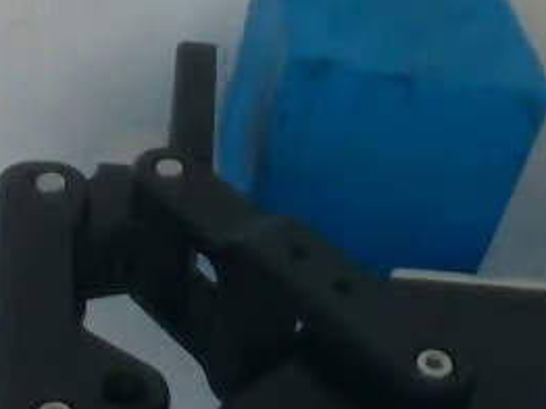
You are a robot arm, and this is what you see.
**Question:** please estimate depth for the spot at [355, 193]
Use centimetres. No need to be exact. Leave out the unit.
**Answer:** 23

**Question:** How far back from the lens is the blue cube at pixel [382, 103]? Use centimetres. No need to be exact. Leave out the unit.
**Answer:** 22

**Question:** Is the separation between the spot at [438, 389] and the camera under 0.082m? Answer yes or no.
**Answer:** no

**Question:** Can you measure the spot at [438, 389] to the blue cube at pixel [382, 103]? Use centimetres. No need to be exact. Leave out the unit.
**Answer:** 9

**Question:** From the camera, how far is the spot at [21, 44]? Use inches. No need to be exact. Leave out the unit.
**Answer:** 10

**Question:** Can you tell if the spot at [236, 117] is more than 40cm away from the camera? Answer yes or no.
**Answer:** no

